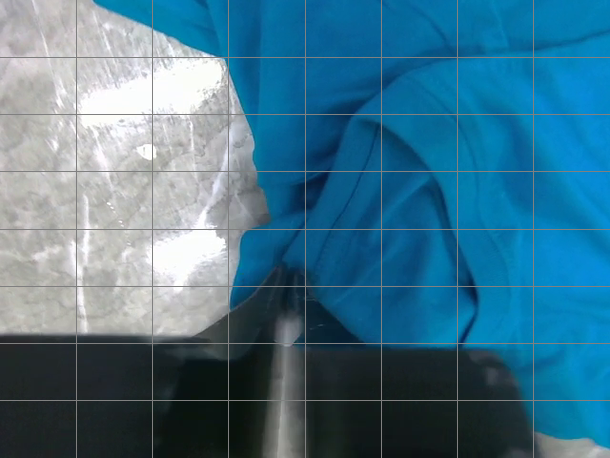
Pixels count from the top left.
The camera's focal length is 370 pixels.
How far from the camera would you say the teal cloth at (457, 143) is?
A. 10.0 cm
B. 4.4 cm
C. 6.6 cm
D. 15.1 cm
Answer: D
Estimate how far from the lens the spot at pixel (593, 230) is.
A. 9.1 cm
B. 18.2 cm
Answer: B
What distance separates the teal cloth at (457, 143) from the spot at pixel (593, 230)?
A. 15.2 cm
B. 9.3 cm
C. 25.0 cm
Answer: B
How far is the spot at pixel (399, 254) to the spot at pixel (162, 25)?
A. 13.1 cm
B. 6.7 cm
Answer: A
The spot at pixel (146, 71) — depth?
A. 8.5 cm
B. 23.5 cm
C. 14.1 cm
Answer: C
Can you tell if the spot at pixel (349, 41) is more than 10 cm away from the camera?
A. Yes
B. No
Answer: A
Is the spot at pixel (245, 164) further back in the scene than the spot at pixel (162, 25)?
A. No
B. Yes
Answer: B
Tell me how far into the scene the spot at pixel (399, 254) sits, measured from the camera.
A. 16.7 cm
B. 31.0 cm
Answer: A
